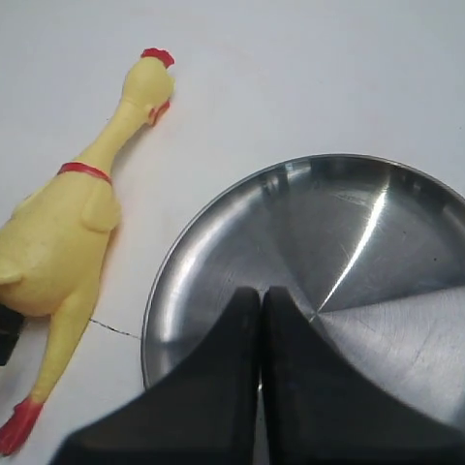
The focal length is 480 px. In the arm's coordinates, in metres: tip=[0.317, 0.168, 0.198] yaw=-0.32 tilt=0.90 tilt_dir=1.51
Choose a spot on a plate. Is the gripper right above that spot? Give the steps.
Plate: pixel (428, 252)
Where the gripper would land: (354, 427)
Error right in the image ~ 0.062 m
Error up in the image ~ 0.113 m
Image right, in the arm's axes = (cos(yaw), sin(yaw)) = (cos(-0.32), sin(-0.32)) = (0.949, -0.315)
Image up, in the arm's axes = (-sin(yaw), cos(yaw)) = (0.315, 0.949)
Move = error right * image right + error up * image up = 0.062 * (0.949, -0.315) + 0.113 * (0.315, 0.949) = (0.094, 0.088) m
New position = tip + move = (0.317, 0.168) + (0.094, 0.088) = (0.411, 0.256) m
Length of the move = sqrt(0.094**2 + 0.088**2) = 0.129 m
Lined up (within 0.02 m)? 0.129 >= 0.02, so no
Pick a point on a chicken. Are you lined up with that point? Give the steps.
Chicken: pixel (51, 243)
Where the gripper would land: (354, 427)
Error right in the image ~ -0.207 m
Error up in the image ~ 0.125 m
Image right, in the arm's axes = (cos(yaw), sin(yaw)) = (cos(-0.32), sin(-0.32)) = (0.949, -0.315)
Image up, in the arm's axes = (-sin(yaw), cos(yaw)) = (0.315, 0.949)
Move = error right * image right + error up * image up = -0.207 * (0.949, -0.315) + 0.125 * (0.315, 0.949) = (-0.157, 0.184) m
New position = tip + move = (0.317, 0.168) + (-0.157, 0.184) = (0.160, 0.352) m
Length of the move = sqrt((-0.157)**2 + 0.184**2) = 0.242 m
Lined up (within 0.02 m)? 0.242 >= 0.02, so no
